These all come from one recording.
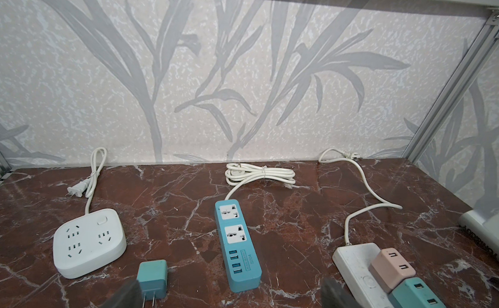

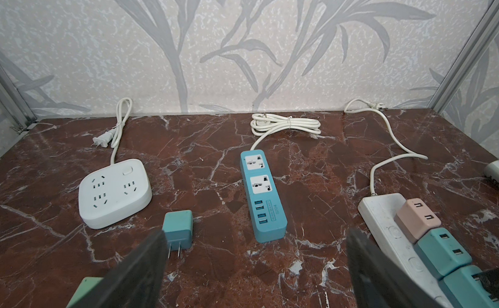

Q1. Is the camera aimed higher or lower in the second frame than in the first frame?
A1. lower

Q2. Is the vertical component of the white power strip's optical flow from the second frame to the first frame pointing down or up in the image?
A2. down

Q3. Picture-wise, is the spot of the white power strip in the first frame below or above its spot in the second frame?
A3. below

